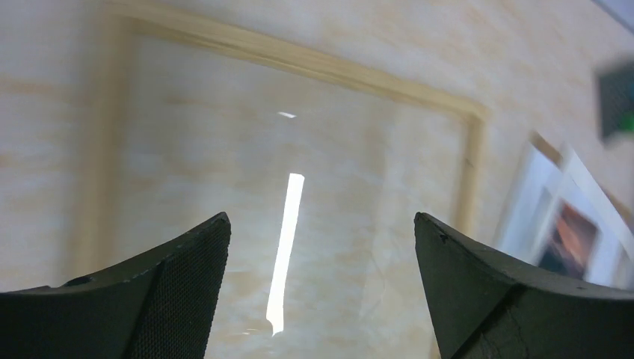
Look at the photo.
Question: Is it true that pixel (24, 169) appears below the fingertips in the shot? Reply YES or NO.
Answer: NO

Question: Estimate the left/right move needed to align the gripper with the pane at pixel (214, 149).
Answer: 9.2 cm to the left

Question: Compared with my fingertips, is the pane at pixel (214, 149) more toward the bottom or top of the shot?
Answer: top

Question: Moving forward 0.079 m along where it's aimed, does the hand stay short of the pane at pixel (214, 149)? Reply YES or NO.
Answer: YES

